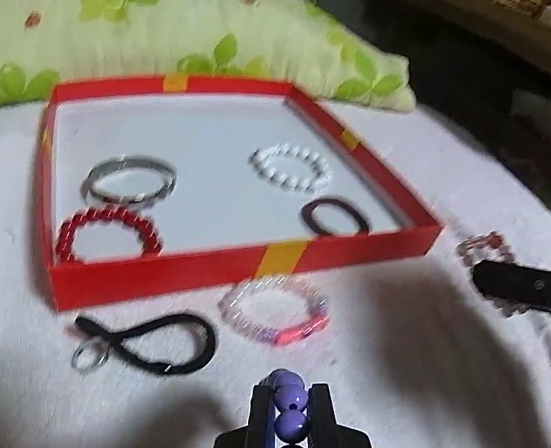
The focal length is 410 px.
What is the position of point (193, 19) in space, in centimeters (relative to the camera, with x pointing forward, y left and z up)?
(42.1, 9.2, 23.7)

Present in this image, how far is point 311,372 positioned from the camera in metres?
0.20

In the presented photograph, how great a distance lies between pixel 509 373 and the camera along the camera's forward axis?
0.742 feet

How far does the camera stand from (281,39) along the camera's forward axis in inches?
18.55

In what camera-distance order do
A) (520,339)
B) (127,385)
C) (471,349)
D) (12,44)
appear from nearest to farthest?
(127,385)
(471,349)
(520,339)
(12,44)

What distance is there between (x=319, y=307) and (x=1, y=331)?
17.5 cm

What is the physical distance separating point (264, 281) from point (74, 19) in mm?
358

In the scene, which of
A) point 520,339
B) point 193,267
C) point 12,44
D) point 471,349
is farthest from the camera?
point 12,44

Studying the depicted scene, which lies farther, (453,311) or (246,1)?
(246,1)

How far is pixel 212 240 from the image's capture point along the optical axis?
0.25 metres

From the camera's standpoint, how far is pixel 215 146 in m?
0.34

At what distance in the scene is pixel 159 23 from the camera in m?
0.41

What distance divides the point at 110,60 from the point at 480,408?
1.476 feet

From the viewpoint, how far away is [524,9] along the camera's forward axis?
64.0 centimetres

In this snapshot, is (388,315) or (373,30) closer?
(388,315)

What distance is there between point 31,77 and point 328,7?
0.89 metres

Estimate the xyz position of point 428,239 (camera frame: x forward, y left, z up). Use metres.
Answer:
(0.289, -0.113, -0.009)

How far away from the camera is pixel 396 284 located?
0.27 meters

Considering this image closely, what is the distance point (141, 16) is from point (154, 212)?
0.907 feet

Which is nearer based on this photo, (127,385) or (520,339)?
(127,385)

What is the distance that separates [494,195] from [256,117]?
31.0cm

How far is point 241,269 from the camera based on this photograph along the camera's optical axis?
0.22 metres

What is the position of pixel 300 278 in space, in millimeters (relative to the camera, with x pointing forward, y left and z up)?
(244, -15, -33)
